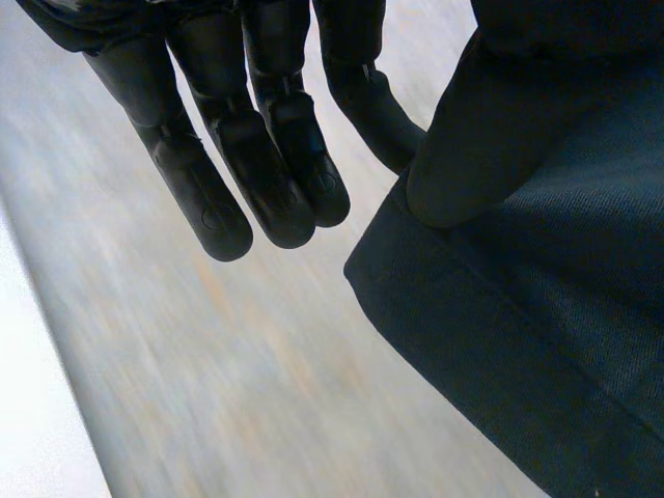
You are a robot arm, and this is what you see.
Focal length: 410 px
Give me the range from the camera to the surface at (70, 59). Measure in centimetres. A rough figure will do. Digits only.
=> 71
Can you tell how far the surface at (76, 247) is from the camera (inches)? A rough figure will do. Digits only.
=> 24
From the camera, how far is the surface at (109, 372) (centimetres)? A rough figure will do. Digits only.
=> 54
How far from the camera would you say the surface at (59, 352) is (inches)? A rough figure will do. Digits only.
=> 22
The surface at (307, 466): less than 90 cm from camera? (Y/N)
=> Y
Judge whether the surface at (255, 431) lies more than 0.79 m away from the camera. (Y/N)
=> N
